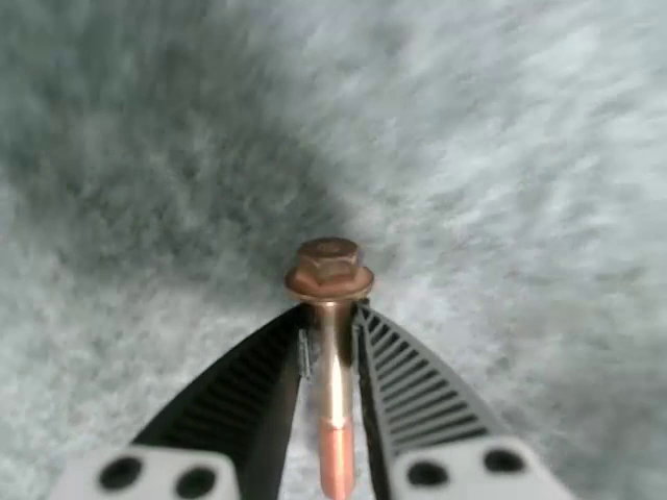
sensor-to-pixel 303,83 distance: 11.1 centimetres
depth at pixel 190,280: 11.7 centimetres
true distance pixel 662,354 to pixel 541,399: 4.4 centimetres
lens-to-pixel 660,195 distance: 13.8 centimetres
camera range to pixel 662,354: 15.4 centimetres
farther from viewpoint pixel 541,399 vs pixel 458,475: Pixel 541,399
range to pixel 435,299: 13.2 centimetres
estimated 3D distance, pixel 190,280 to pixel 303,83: 5.5 centimetres
